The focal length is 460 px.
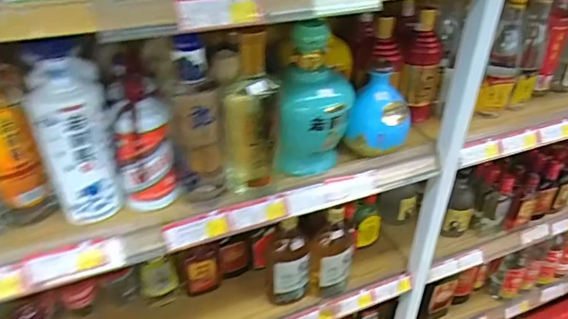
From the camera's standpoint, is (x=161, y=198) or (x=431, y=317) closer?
(x=161, y=198)

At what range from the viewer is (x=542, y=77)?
34.88 inches

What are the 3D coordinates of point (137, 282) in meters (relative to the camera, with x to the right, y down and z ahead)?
(-0.276, 0.232, 0.863)

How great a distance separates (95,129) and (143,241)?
163 millimetres

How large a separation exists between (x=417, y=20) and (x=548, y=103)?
0.35 meters

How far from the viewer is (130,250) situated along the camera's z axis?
2.002 feet

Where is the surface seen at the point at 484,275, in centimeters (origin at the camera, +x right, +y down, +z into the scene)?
(54.9, 31.8, 124.1)

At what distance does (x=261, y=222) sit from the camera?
2.221ft

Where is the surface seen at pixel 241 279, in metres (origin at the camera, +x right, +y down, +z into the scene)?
(-0.085, 0.243, 0.923)

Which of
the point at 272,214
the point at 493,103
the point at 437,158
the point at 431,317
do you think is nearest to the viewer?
the point at 272,214

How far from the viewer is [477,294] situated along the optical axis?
124.4 cm

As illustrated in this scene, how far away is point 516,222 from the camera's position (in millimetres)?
1027

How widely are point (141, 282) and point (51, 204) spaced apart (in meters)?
0.29

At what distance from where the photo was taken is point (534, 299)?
4.128ft

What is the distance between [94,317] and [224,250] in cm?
26.4

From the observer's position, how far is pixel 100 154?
58.1cm

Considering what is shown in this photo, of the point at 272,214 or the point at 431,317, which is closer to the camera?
the point at 272,214

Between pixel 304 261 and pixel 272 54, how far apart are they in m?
0.37

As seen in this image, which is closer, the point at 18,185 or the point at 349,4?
the point at 349,4

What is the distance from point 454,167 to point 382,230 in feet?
1.00

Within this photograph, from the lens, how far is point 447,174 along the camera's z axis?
0.80 meters

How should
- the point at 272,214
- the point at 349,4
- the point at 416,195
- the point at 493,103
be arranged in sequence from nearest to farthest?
the point at 349,4, the point at 272,214, the point at 493,103, the point at 416,195

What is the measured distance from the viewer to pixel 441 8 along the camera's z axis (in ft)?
2.50
